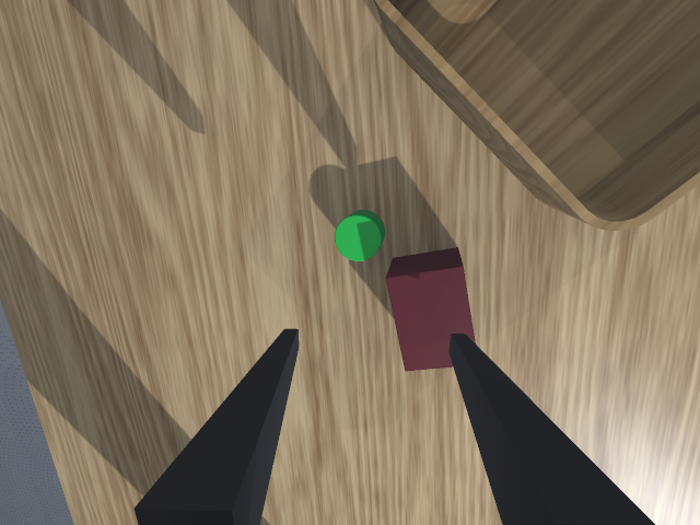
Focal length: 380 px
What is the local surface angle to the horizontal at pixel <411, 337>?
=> 0°
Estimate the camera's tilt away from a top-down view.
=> 20°
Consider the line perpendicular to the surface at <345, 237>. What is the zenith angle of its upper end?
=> 0°
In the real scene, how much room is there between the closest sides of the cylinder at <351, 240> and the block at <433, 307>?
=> 11 millimetres
